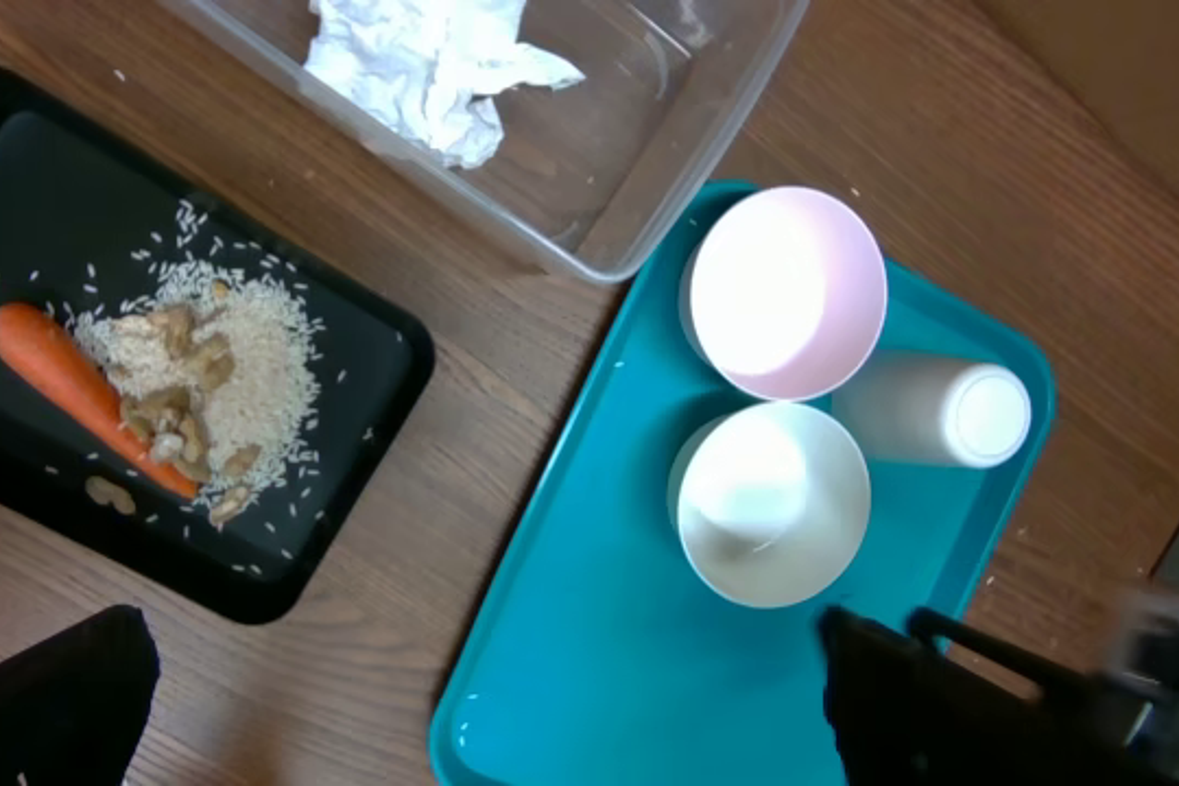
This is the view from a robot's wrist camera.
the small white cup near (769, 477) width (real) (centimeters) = 12
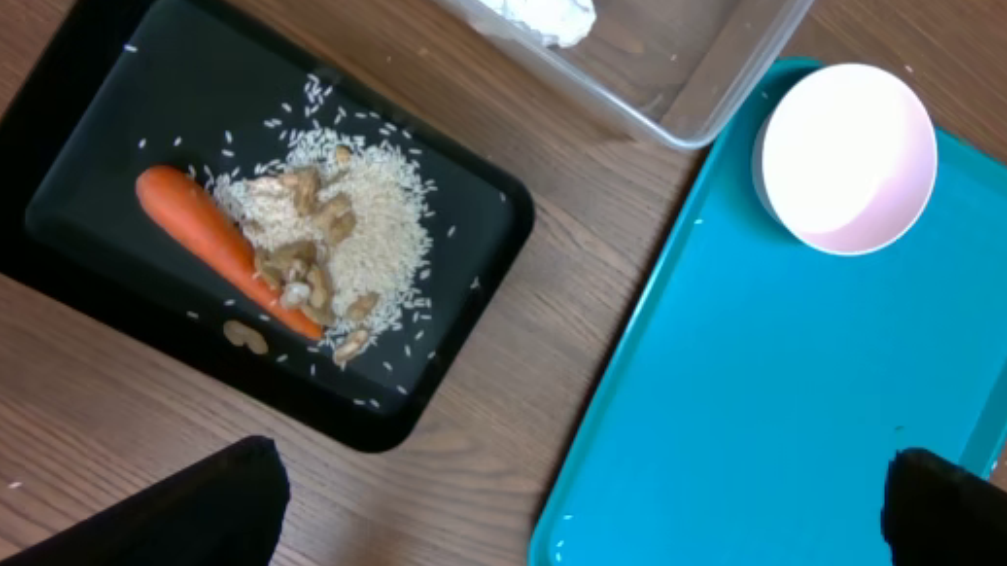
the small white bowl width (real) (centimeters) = 11
